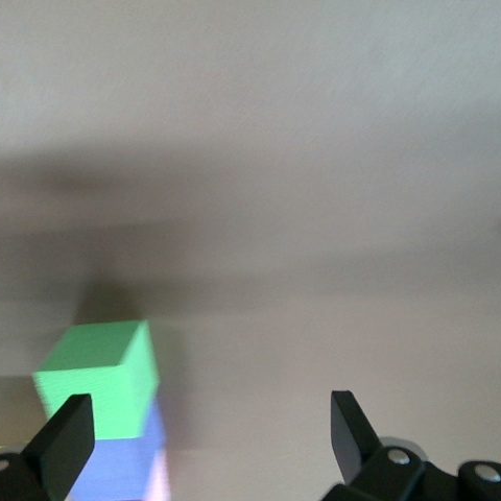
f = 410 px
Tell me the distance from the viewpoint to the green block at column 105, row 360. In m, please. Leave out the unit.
0.253

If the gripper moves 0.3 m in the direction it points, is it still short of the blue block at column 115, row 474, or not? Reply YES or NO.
NO

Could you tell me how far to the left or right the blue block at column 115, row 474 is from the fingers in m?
0.079 to the left

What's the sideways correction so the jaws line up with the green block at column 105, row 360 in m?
0.072 to the left

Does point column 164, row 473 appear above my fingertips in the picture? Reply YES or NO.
NO

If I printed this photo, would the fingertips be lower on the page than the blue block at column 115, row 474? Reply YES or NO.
NO

